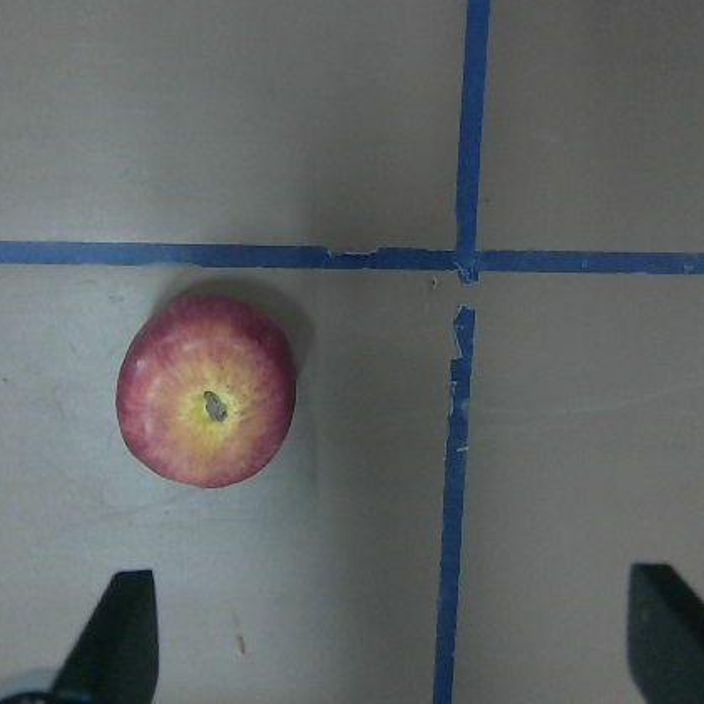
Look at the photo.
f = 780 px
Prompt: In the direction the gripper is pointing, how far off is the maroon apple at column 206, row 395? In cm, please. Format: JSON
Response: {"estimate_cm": 13.9}

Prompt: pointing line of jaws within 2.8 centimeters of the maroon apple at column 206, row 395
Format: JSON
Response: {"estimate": false}

